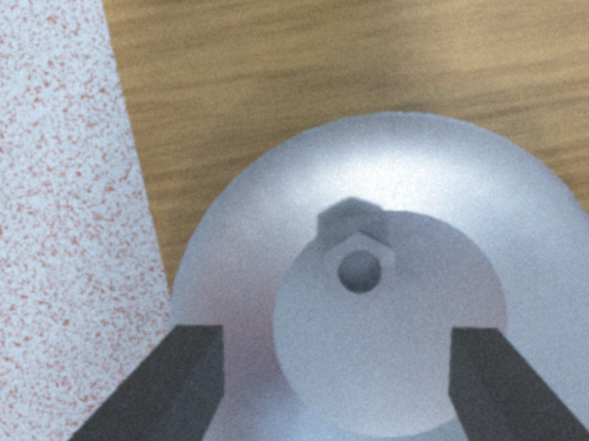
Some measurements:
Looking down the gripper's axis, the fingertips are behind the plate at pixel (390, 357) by 0.102 m.
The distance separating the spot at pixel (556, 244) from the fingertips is 0.138 m.
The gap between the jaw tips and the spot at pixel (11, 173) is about 0.196 m.
